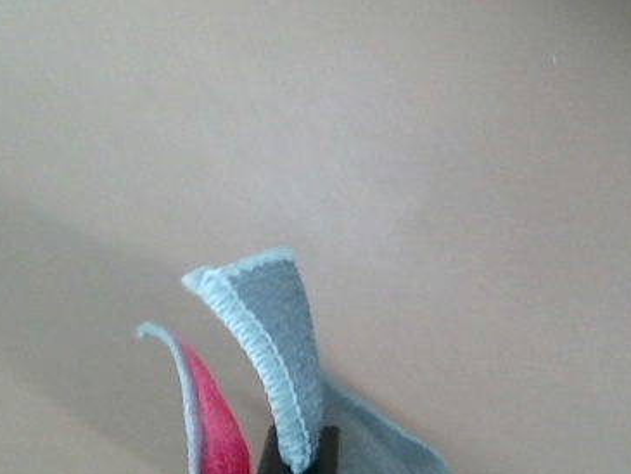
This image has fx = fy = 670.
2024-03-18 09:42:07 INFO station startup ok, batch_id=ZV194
Guess how far the towel seen at (270, 374) is from the lens. Measure in cm. Use a full sentence. -> Relative to the camera, the towel seen at (270, 374) sits at a depth of 14.6 centimeters.
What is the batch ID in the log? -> The batch ID is ZV194.
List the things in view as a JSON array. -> ["grey-blue cloth with light blue stitched edge", "pinkish-red fabric with blue edge", "black gripper fingers", "beige surface"]
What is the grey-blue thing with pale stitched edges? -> a piece of cloth
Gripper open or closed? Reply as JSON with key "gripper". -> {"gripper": "closed"}
